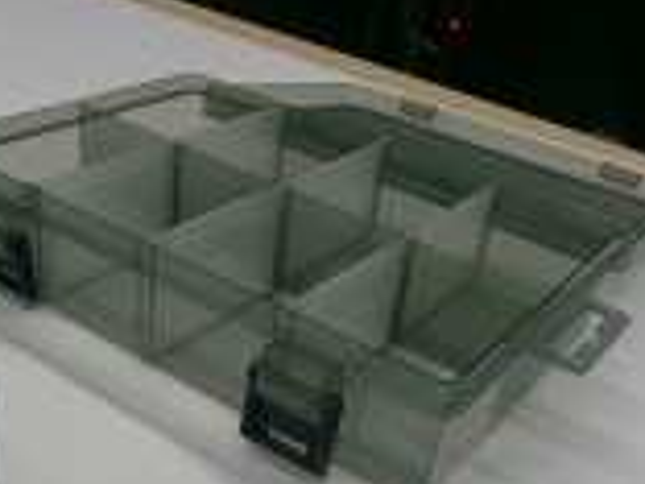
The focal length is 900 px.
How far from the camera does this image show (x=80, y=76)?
1.648ft

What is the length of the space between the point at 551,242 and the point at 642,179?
0.391 feet

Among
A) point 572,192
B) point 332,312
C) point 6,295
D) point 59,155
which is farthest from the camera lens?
point 572,192

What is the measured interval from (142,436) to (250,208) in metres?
0.083

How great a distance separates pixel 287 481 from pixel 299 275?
0.101m

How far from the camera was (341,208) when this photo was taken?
31.0cm

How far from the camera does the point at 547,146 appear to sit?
478 mm

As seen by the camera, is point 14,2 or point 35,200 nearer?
point 35,200

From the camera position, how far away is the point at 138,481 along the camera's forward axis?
222 mm

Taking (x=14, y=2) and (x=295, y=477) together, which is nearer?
(x=295, y=477)

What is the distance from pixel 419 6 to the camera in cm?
183.5

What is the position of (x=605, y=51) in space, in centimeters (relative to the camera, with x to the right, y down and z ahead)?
(55.7, -36.9, 179.2)

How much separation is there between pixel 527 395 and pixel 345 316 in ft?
0.208

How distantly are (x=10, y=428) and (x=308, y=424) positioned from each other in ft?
0.260

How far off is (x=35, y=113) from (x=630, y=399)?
0.229 meters

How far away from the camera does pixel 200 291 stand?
0.787ft

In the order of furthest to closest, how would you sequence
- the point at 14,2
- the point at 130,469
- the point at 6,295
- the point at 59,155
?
1. the point at 14,2
2. the point at 59,155
3. the point at 6,295
4. the point at 130,469

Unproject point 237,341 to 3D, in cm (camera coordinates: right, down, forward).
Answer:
(-2.3, 2.7, 24.3)

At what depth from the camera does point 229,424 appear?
0.247m

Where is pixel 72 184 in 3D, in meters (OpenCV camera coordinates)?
(-0.078, -0.017, 0.287)

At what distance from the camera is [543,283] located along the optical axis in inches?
13.59

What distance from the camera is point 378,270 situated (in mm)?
266

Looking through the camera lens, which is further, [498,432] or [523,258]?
[523,258]
